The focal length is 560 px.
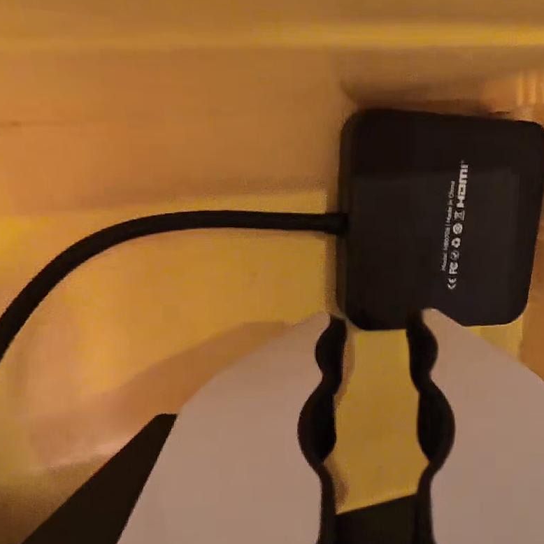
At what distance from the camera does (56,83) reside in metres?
0.11

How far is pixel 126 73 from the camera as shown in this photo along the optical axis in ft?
0.35

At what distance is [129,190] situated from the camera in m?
0.16

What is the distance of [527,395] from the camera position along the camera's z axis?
8.9 cm

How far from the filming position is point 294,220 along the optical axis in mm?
160

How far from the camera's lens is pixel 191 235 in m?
0.17

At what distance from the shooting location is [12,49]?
8.9 centimetres

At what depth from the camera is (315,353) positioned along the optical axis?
0.359 feet

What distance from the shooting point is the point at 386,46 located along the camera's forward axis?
0.315 feet

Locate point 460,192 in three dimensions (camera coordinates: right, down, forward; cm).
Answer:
(5.4, -2.2, 15.7)
